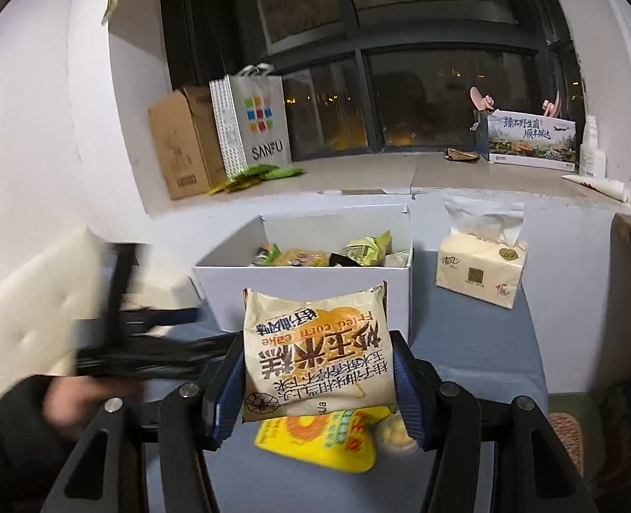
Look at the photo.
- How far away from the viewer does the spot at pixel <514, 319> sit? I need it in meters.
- Around 0.29 meters.
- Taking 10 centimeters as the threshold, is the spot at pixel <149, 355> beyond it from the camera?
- Yes.
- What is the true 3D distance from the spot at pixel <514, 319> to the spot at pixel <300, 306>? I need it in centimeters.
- Around 34 centimeters.
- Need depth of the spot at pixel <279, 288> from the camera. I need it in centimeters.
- Around 31 centimeters.
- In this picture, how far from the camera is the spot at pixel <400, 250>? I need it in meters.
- Around 0.45 meters.
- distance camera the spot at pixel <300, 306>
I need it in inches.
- Around 4 inches.
